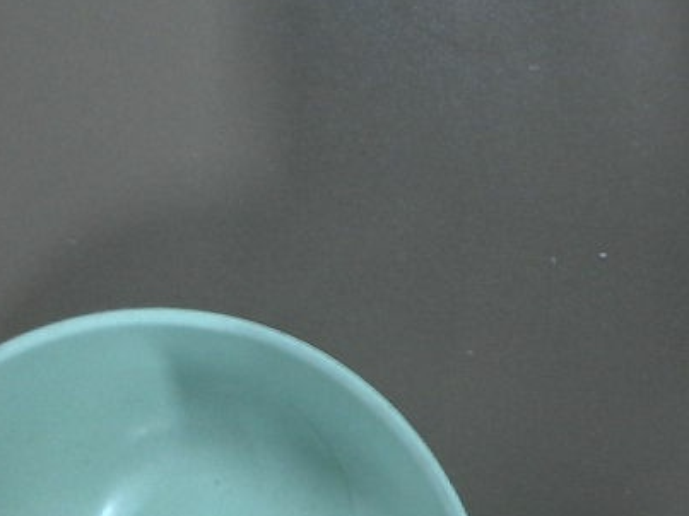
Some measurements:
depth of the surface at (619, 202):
20 cm
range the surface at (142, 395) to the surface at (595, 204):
12 cm
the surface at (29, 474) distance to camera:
19 cm
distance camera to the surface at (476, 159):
21 cm
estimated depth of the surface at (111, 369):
18 cm
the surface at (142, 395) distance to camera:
19 cm
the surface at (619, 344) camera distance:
20 cm
